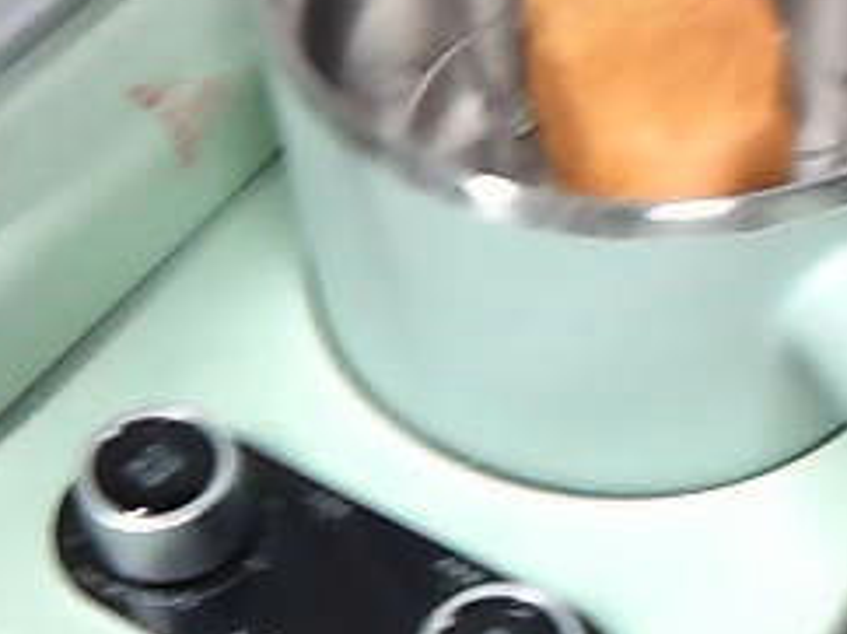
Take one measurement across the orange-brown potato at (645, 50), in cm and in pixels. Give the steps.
True size ≈ 5.5 cm
Edges: (521, 68), (781, 31)
Apparent size = √((781 - 521)² + (68 - 31)²) = 263 px
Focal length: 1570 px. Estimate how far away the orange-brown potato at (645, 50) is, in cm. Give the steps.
Distance from the camera = focal length × true size / apparent size = 1570 × 5.5 / 263 = 32.8 cm
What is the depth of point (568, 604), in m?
0.338
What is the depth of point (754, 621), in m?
0.337
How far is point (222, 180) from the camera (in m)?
0.389
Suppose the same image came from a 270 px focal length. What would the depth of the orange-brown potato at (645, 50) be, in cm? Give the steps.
Distance from the camera = focal length × true size / apparent size = 270 × 5.5 / 263 = 5.6 cm
